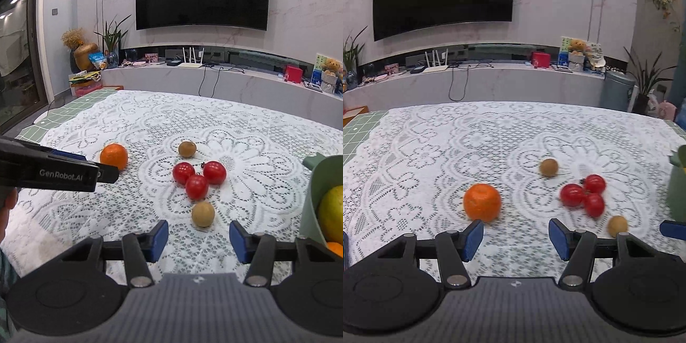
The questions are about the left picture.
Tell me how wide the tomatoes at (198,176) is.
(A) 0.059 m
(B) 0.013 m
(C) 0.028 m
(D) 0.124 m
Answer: C
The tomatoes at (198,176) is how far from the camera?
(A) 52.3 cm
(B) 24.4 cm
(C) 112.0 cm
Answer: B
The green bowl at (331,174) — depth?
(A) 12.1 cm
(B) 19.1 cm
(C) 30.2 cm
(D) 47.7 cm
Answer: B
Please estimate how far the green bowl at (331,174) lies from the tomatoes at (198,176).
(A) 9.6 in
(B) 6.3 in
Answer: B
